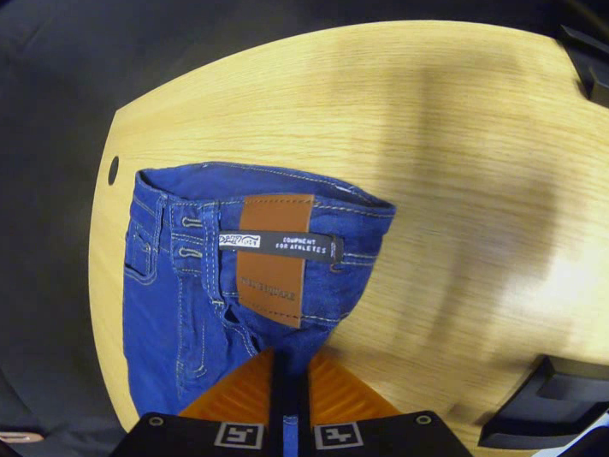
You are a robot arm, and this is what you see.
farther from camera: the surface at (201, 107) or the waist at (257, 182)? the surface at (201, 107)
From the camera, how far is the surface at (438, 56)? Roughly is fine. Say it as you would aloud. eleven centimetres
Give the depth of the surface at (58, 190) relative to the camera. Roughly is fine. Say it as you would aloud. thirty-seven centimetres
